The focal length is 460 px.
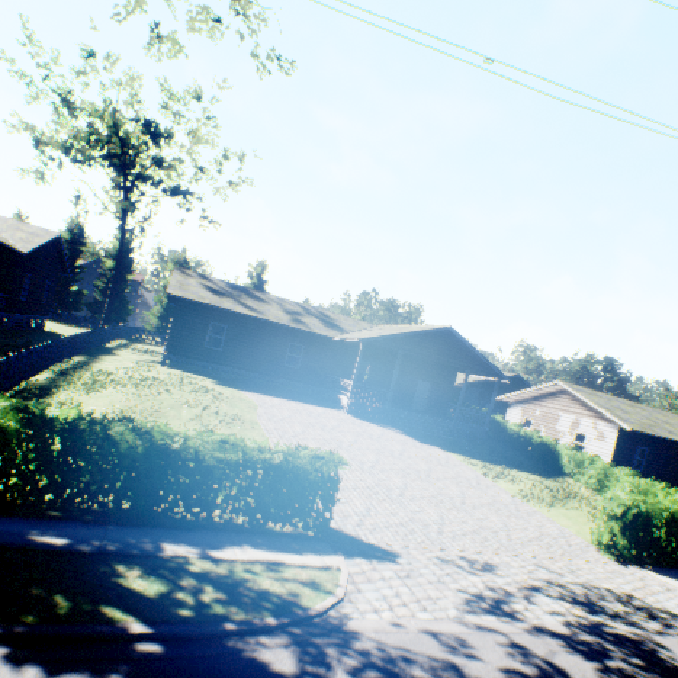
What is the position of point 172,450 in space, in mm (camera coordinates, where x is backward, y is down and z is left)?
(-9247, 2254, 3260)

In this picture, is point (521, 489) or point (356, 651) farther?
point (521, 489)

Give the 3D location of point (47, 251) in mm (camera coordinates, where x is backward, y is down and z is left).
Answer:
(-32358, -5485, 18992)

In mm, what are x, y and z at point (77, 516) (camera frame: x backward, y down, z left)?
(-8820, 3370, 4870)

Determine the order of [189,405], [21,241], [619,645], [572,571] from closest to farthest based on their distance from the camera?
[619,645], [572,571], [189,405], [21,241]

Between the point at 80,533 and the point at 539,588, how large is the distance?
9394 mm

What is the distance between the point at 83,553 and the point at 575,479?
87.3 ft

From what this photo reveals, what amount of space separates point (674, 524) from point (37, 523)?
19118 millimetres

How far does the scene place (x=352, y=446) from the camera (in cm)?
1945

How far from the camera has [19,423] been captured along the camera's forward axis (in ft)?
27.5

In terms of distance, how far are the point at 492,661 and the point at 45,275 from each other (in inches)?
1407

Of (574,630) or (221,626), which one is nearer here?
(221,626)

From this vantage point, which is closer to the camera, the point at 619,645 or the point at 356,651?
the point at 356,651

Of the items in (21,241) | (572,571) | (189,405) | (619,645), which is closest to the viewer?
(619,645)

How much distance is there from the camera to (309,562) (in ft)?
28.4

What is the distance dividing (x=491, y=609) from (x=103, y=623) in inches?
263

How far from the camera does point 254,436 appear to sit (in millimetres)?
17445

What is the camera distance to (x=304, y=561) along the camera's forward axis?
867 cm

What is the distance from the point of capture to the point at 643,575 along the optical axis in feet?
41.5

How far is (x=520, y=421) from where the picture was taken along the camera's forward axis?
35.2 metres

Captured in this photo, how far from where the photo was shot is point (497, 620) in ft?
26.3

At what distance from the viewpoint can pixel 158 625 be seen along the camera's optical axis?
588cm

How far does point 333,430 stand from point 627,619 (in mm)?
14003
